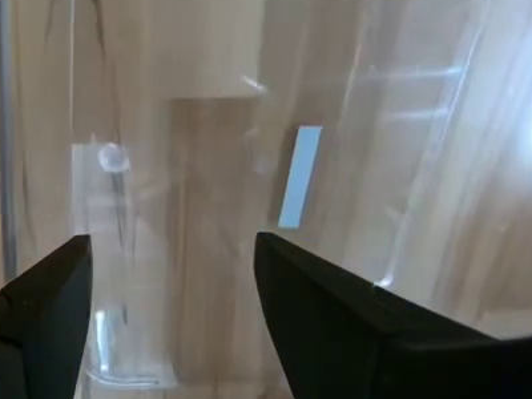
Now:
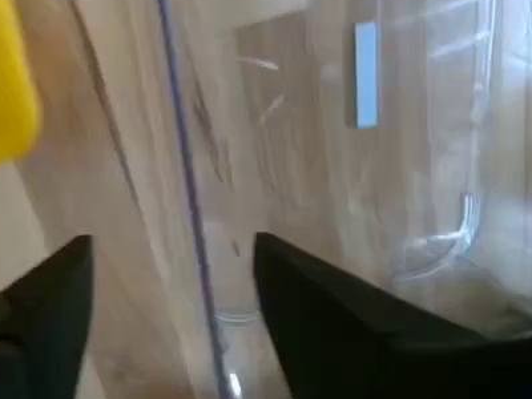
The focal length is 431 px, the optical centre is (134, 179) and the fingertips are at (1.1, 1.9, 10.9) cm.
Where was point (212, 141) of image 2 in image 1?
[122, 209]
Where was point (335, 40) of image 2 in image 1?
[275, 136]
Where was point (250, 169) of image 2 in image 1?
[158, 246]
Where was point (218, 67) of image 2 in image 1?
[145, 133]
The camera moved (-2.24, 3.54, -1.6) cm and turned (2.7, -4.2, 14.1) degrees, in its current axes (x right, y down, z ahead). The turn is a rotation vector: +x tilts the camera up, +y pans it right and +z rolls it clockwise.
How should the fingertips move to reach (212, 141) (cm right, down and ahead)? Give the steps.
Same point in image 1: (122, 209)
Lens distortion: small
With the camera's turn undone = (122, 209) rotated by (-2.7, 4.2, -14.1) degrees = (164, 227)
Disparity in y = 227 - 141 = 86 px
Pixels from centre = 227 - 179 = 48 px
Depth = (focal length * move down - pixels from centre * move ahead) / disparity = (431 * 3.54 - 48 * (-1.6)) / 86 = (1525.74 - (-76.8)) / 86 = 1602.54 / 86 = 18.6 cm
Right of the camera = (x - centre x) * depth / focal length = (212 - 134) * 18.6 / 431 = 3.4 cm
Down from the camera = (y - centre y) * depth / focal length = (141 - 179) * 18.6 / 431 = -1.6 cm
Offset = (right, down, depth) - fingertips = (3.4, -1.6, 18.6) - (1.1, 1.9, 10.9) = (2.3, -3.5, 7.7) cm
Between the fingers? no
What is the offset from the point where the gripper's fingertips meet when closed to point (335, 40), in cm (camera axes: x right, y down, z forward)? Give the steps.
Same point in image 1: (275, 136)
Lens distortion: small
With the camera's turn undone = (275, 136) rotated by (-2.7, 4.2, -14.1) degrees = (297, 118)
Disparity in y = 118 - 40 = 78 px
Pixels from centre = 118 - 179 = -61 px
Depth = (focal length * move down - pixels from centre * move ahead) / disparity = (431 * 3.54 - (-61) * (-1.6)) / 78 = (1525.74 - 97.6) / 78 = 1428.14 / 78 = 18.3 cm
Right of the camera = (x - centre x) * depth / focal length = (335 - 134) * 18.3 / 431 = 8.5 cm
Down from the camera = (y - centre y) * depth / focal length = (40 - 179) * 18.3 / 431 = -5.9 cm
Offset = (right, down, depth) - fingertips = (8.5, -5.9, 18.3) - (1.1, 1.9, 10.9) = (7.4, -7.8, 7.4) cm
Between the fingers? no
